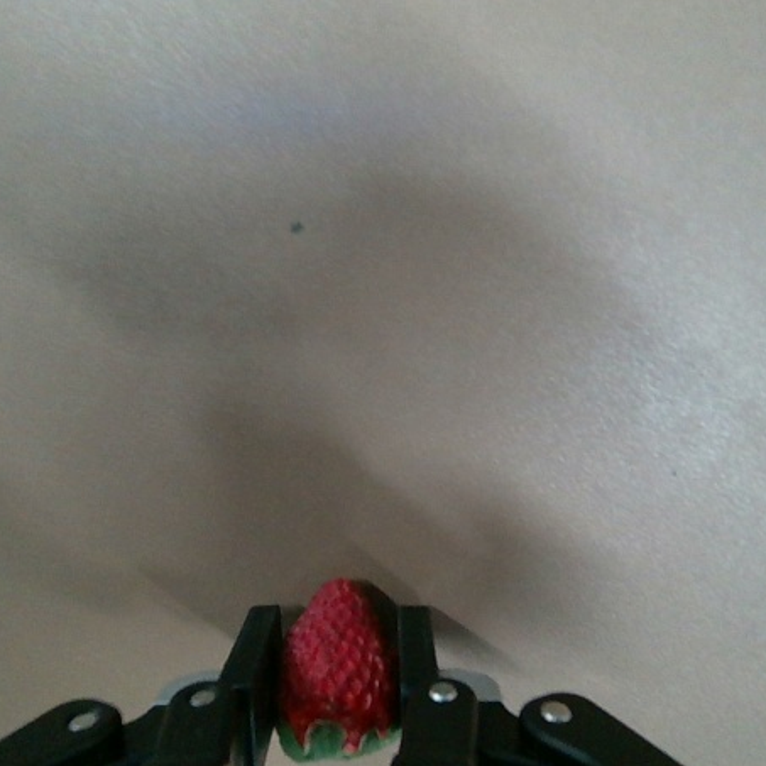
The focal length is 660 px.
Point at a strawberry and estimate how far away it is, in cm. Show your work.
Location: (339, 662)
Edge pixels: (339, 579), (339, 755)
Size in the image = 755 - 579 = 176 px
True size: about 3.7 cm
Distance = focal length * true size / size in the image = 660 * 3.7 / 176 = 13.9 cm
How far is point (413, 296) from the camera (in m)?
0.141
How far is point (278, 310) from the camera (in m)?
0.145
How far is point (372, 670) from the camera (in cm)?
13.9
